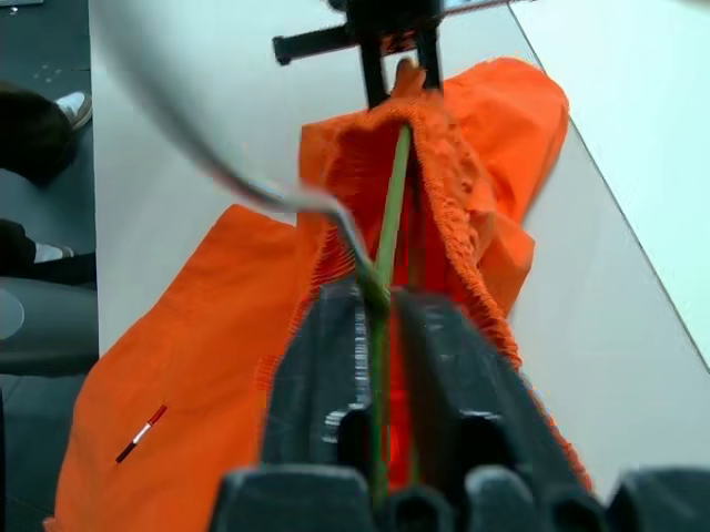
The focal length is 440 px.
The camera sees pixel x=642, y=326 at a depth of 29.2 centimetres.
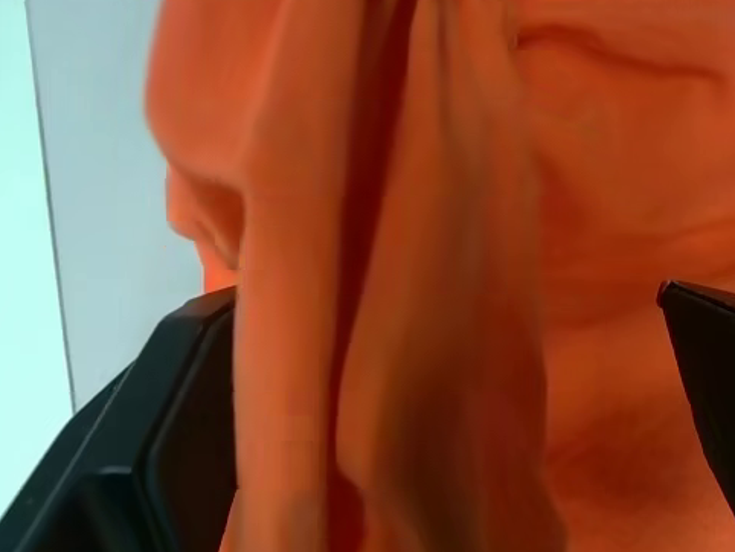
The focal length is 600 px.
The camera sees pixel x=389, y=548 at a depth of 7.3 centimetres.
